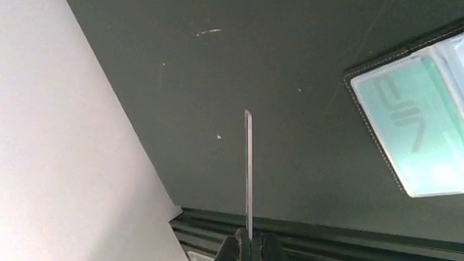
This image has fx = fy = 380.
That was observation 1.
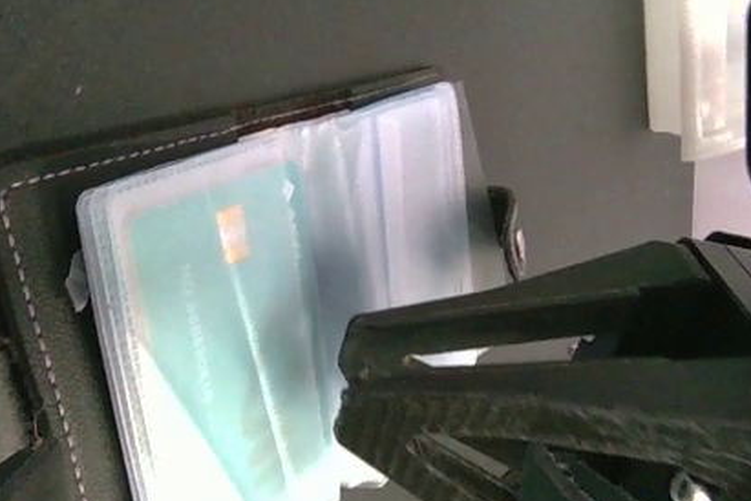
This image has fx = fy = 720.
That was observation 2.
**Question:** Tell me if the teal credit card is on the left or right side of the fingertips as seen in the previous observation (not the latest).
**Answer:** Right

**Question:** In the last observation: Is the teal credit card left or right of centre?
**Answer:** Left

